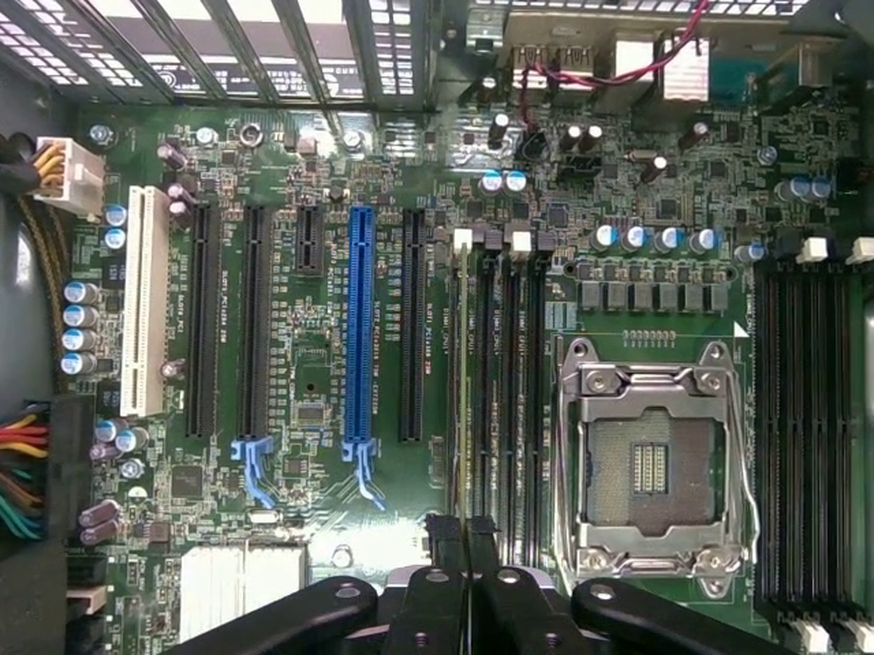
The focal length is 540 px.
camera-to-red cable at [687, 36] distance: 19.1 cm.
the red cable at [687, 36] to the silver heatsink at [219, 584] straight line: 26.6 cm.
